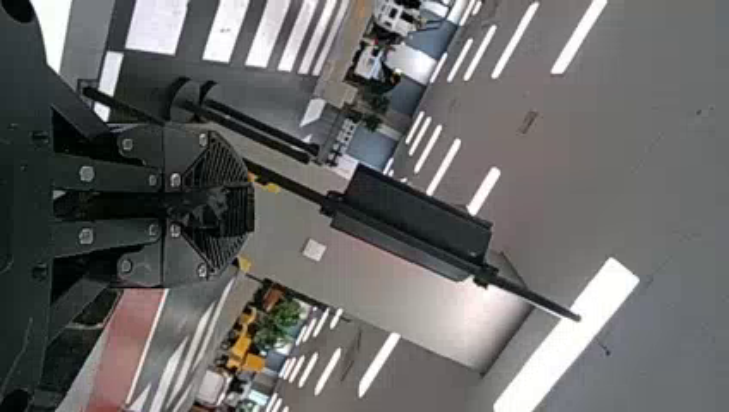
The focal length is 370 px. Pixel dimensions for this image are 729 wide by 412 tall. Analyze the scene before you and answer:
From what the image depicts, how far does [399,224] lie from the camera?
1.68 m

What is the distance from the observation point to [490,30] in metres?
8.10

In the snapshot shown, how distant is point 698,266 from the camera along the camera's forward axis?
159.2 cm

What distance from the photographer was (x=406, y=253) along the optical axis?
1.80m

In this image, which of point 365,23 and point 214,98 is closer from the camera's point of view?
point 214,98

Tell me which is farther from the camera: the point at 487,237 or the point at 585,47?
the point at 585,47

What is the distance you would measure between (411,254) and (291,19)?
9.290 feet

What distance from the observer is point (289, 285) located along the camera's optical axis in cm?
254.2

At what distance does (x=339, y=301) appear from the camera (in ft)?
8.45

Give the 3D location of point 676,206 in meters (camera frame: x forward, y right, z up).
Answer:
(1.836, 1.553, -0.011)

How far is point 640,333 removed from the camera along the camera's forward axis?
66.97 inches

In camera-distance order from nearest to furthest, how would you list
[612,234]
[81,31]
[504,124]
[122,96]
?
1. [81,31]
2. [122,96]
3. [612,234]
4. [504,124]

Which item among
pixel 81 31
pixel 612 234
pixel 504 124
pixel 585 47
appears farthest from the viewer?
pixel 504 124

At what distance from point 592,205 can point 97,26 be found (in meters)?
2.84

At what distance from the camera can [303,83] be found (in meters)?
5.21

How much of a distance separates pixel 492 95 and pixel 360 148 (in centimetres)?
807.7

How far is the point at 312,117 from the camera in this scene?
715.8cm

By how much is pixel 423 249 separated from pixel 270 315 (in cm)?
877.2

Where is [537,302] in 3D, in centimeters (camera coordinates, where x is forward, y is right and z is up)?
(168.0, 78.1, -44.8)

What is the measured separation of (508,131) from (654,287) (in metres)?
3.05

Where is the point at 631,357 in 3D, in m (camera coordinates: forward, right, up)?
(1.690, 1.224, -0.706)

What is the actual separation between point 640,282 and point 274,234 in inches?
81.74

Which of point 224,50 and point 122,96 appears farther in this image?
point 224,50
